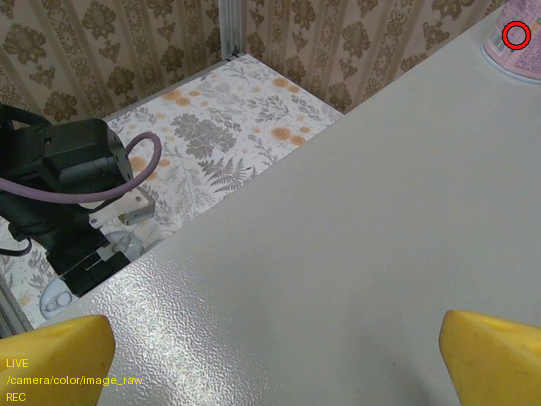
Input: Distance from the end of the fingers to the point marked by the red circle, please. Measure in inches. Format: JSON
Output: {"answer_in": 11.9}
